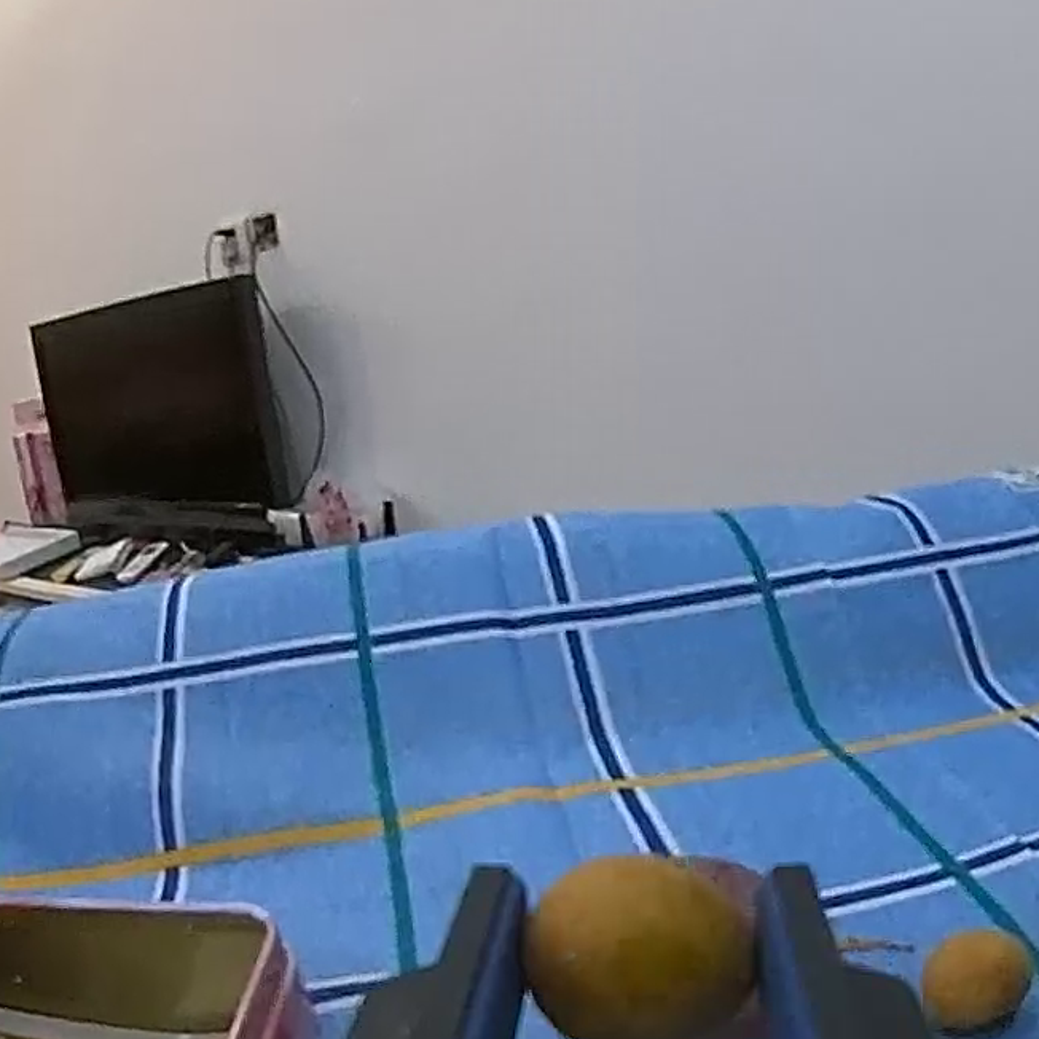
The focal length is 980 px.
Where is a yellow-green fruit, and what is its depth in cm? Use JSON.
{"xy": [641, 974], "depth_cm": 10.7}
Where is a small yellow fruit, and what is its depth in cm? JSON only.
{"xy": [976, 977], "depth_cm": 20.9}
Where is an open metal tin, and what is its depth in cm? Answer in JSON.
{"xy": [64, 934], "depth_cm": 20.5}
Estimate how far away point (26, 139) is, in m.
1.848
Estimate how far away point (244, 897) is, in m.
0.280
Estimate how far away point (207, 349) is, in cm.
163.0
